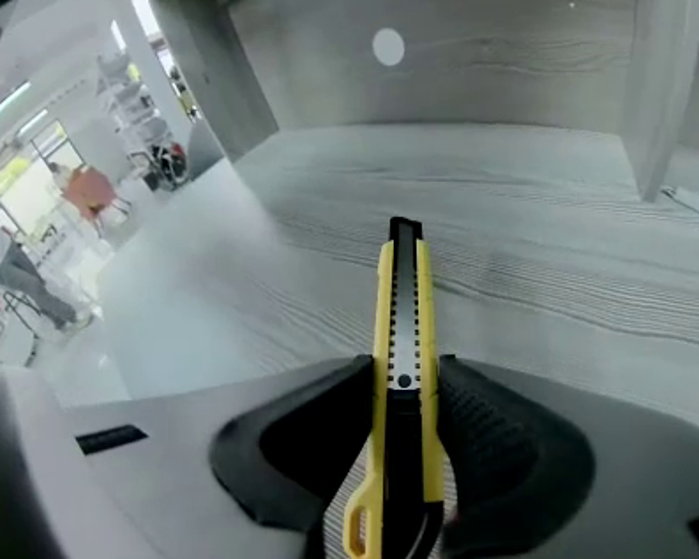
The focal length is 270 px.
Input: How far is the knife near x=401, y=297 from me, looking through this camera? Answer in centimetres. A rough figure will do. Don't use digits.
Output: Twelve centimetres.
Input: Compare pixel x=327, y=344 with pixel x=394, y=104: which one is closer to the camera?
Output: Pixel x=327, y=344.
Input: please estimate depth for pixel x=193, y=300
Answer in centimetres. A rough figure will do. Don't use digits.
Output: Twenty-six centimetres.
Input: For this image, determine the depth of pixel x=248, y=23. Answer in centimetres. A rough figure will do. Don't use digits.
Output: Thirty-four centimetres.
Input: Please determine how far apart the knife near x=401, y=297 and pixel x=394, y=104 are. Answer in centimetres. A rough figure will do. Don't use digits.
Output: Thirty-four centimetres.
